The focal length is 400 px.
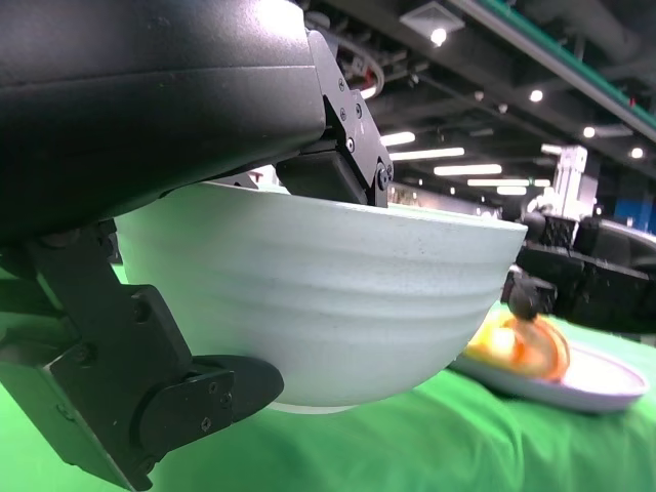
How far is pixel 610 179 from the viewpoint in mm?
5800

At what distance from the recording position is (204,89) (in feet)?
0.187

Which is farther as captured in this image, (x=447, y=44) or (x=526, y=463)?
(x=447, y=44)

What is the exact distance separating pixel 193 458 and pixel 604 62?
553.7 centimetres

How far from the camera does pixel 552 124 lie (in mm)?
5362

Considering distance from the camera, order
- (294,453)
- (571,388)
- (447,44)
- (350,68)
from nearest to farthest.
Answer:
(294,453) → (571,388) → (447,44) → (350,68)

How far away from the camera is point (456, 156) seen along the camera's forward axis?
6.064 meters

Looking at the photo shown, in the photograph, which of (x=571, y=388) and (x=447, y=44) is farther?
(x=447, y=44)

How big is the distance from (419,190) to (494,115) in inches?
57.94

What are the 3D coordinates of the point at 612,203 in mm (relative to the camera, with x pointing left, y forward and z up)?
(-4054, 5795, 635)

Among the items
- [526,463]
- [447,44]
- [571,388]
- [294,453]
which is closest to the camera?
[294,453]

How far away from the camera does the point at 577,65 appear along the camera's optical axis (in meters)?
4.138

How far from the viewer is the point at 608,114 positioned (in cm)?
509.2

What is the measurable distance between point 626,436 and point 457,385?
0.134 m

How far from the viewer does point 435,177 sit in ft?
20.225

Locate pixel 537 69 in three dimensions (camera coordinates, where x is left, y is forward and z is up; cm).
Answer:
(-233.1, 456.1, 204.0)

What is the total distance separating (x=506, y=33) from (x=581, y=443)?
4296 millimetres

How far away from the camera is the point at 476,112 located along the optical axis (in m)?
5.635

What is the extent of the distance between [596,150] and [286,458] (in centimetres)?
683.9

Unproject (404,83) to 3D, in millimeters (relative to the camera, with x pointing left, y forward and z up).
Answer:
(-962, 5513, 2249)

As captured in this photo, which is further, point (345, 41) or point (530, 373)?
point (345, 41)

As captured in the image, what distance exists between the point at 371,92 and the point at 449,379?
224.22 inches

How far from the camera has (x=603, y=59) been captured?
4309 mm
